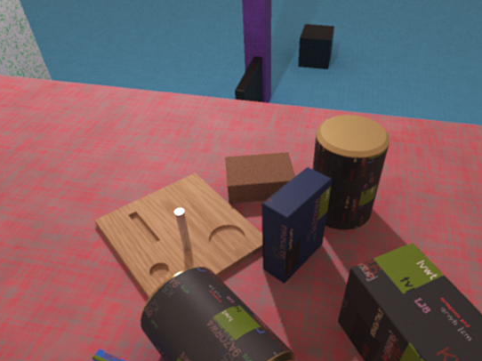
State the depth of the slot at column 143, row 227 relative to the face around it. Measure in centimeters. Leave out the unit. 0.5
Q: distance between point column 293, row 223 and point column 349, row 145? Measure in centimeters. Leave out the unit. 9.9
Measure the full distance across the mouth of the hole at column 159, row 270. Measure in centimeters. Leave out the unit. 2.0
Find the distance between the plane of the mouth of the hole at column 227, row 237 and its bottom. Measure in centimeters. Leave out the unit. 0.4
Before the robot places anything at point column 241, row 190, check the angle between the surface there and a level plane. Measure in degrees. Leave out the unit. 90
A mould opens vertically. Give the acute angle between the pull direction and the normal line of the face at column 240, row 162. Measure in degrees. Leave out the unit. 0
